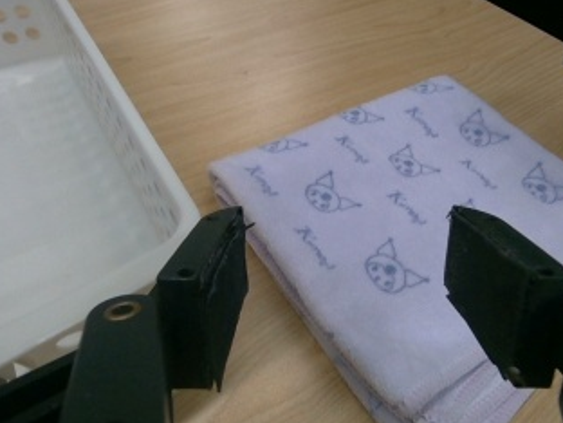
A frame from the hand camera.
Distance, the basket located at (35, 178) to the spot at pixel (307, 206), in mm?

~169 millimeters

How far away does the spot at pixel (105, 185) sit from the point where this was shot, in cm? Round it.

About 24 centimeters.

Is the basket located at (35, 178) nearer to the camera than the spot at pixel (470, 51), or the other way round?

The closer one is the basket located at (35, 178).

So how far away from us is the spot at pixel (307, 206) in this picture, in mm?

The spot at pixel (307, 206) sits about 204 millimeters away.

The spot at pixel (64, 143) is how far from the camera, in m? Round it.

Approximately 0.26 meters.

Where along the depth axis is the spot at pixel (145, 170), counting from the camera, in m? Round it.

Somewhere near 0.17 meters.

